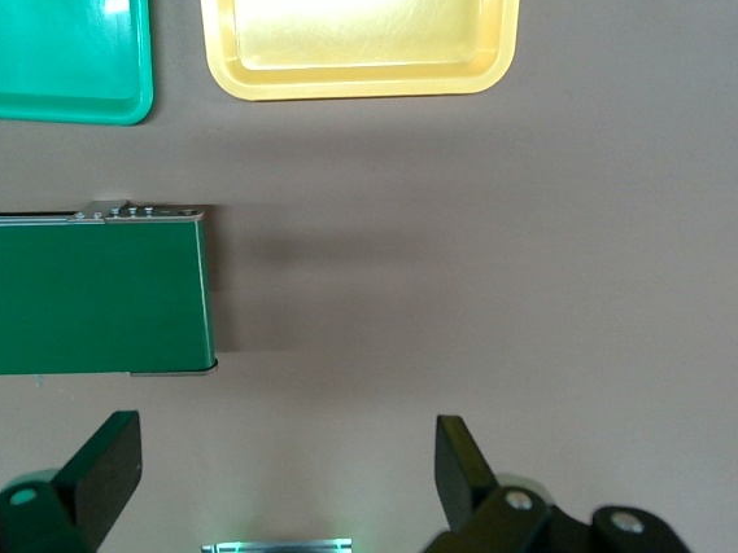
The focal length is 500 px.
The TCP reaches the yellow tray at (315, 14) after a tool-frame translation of 4 mm to the right, 228 mm up and 304 mm forward.
